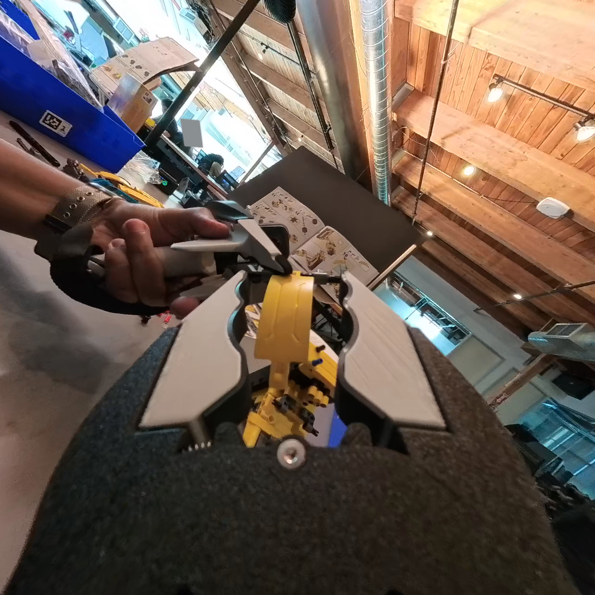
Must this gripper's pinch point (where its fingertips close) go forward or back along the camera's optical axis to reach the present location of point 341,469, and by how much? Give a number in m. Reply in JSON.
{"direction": "back", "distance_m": 0.103}

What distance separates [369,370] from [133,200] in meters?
0.622

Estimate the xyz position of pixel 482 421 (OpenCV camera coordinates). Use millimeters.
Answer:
(47, 31, 63)

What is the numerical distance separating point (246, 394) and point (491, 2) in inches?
131.61

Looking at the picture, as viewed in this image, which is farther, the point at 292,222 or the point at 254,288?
the point at 292,222

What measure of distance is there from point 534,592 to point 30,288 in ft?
1.034

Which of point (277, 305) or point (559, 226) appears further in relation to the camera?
point (559, 226)

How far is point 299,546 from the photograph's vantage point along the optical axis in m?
0.041

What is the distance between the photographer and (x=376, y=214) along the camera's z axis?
63.9 centimetres

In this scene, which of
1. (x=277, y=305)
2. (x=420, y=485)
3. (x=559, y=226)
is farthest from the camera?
(x=559, y=226)

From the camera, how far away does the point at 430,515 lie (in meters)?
0.044

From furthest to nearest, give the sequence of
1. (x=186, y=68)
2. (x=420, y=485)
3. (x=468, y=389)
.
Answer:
1. (x=186, y=68)
2. (x=468, y=389)
3. (x=420, y=485)

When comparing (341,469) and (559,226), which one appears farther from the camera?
(559,226)

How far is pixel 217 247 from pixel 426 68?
13.724ft

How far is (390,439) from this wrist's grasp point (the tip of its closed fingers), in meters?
0.105

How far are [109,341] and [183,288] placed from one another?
0.094m

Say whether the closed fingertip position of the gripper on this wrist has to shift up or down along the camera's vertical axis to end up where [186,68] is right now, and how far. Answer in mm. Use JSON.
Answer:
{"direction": "up", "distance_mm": 1076}

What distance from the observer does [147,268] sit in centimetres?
17.9

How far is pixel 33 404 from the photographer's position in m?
0.151

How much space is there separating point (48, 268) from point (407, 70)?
172.68 inches

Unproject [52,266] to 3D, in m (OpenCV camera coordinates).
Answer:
(-0.167, -0.021, 0.171)

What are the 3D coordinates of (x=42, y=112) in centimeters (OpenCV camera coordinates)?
(-46.9, -34.1, 46.0)

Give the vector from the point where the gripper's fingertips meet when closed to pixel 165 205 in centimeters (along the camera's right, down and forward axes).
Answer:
(-38.2, -25.2, 57.0)

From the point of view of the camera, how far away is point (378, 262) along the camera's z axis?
1.948ft

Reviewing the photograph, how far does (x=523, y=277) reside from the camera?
4.677 m

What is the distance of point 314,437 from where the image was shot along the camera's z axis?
344 millimetres

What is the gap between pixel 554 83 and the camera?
7.202ft
